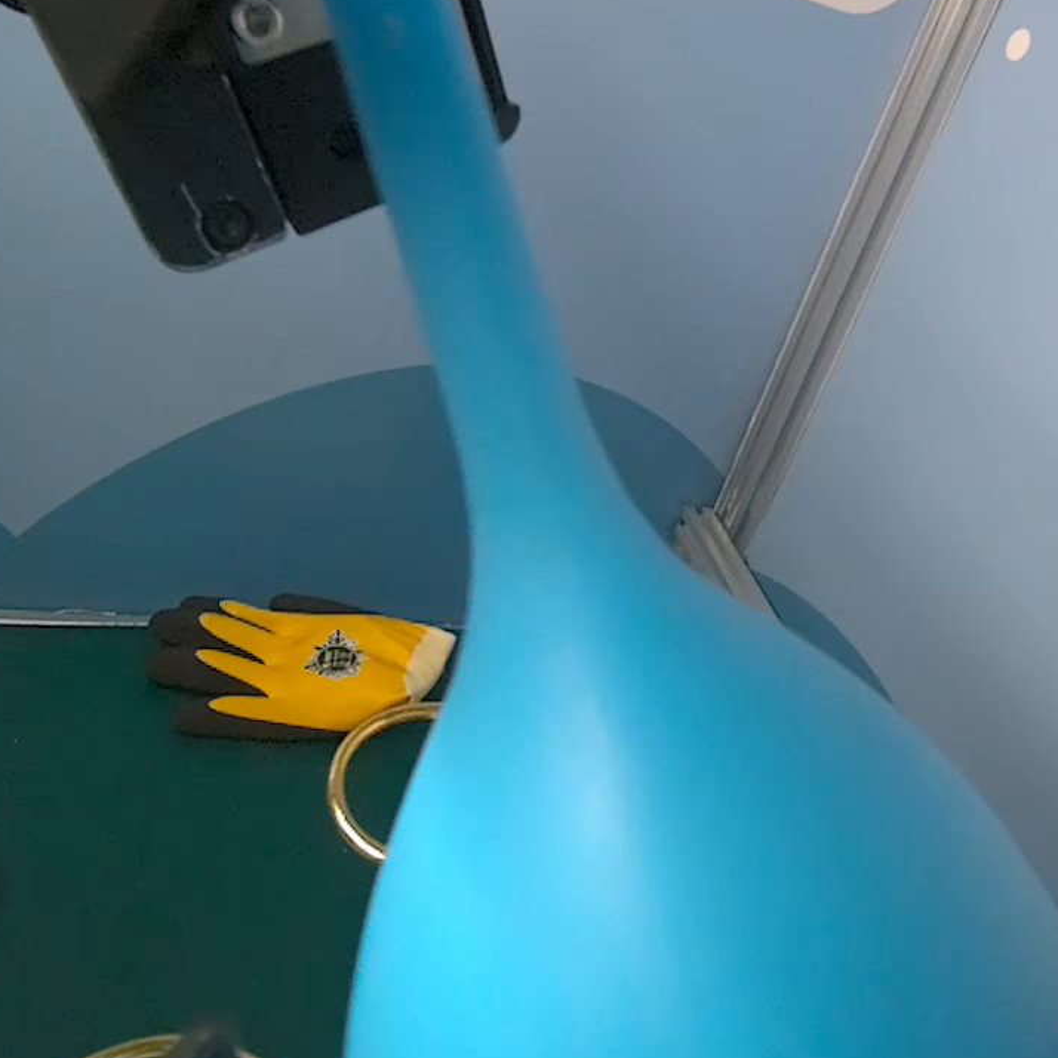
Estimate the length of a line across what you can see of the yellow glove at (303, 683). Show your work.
Actual span ≈ 10.1 cm
Edges: (303, 597), (303, 737)
Span in pixels = 737 − 597 = 140 px
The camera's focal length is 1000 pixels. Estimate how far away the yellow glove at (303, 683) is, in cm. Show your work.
Distance from the camera = focal length × actual span ÷ span in pixels = 1000 × 10.1 ÷ 140 = 72.1 cm
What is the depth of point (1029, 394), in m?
0.66
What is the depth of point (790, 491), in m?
0.88
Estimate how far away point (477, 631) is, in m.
0.08
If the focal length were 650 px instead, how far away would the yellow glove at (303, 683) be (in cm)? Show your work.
Distance from the camera = focal length × actual span ÷ span in pixels = 650 × 10.1 ÷ 140 = 46.9 cm
